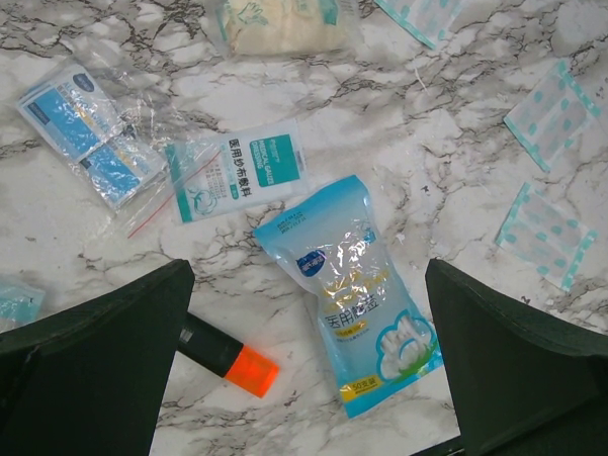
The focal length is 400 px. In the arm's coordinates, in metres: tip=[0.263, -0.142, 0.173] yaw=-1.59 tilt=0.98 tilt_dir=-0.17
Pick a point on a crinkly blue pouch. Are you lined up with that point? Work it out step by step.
Crinkly blue pouch: at (354, 305)
Where the gripper would land, going straight down: (274, 261)
Offset right in the picture ≈ 0.057 m
Offset up in the picture ≈ -0.032 m
Picture right, in the arm's axes = (cos(yaw), sin(yaw)) = (cos(-1.59), sin(-1.59)) = (-0.019, -1.000)
Picture up, in the arm's axes = (-sin(yaw), cos(yaw)) = (1.000, -0.019)
Move = offset right · picture right + offset up · picture up = 0.057 · (-0.019, -1.000) + (-0.032) · (1.000, -0.019) = (-0.033, -0.056) m
Target = tip + move = (0.263, -0.142) + (-0.033, -0.056) = (0.230, -0.198) m
Distance to move = √((-0.033)² + (-0.056)²) = 0.065 m
Lined up (within 0.02 m)? 0.065 ≥ 0.02, so no
